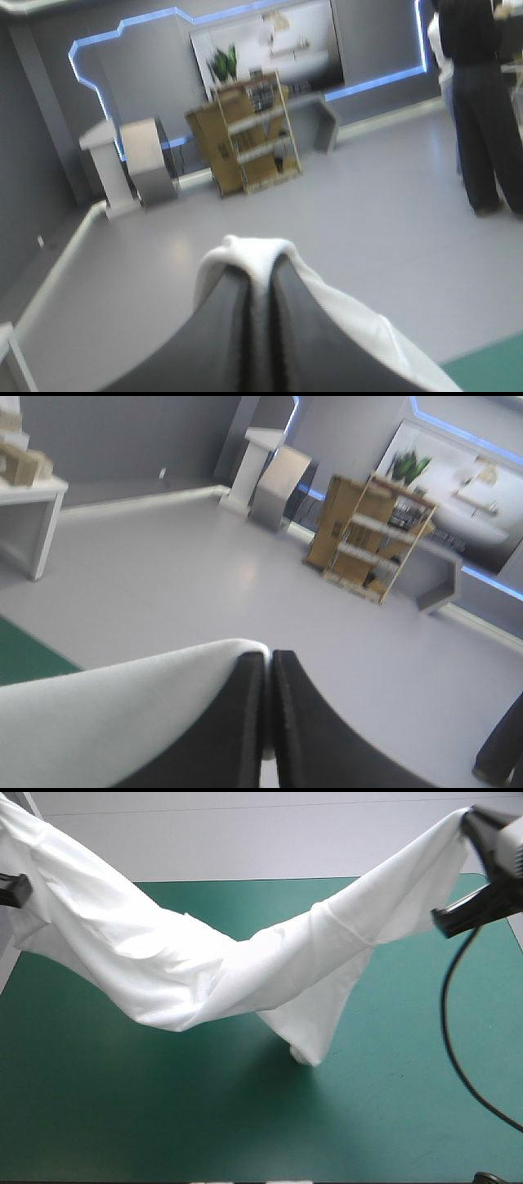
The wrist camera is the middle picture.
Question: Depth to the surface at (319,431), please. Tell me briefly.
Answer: Roughly 6.14 m from the viewpoint.

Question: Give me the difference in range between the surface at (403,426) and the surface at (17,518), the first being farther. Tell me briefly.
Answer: Approximately 3.38 m.

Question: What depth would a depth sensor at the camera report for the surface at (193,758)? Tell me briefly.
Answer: Estimated at 0.07 m.

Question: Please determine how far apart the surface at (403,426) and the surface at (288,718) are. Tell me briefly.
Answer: Just about 6.39 m.

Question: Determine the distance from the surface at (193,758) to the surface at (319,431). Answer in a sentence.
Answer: I get 6.51 m.

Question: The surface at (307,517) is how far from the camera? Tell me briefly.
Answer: Roughly 6.38 m.

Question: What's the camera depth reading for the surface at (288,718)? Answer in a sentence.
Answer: The surface at (288,718) sits about 0.08 m away.

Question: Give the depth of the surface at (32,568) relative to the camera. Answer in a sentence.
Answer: The surface at (32,568) sits about 2.45 m away.

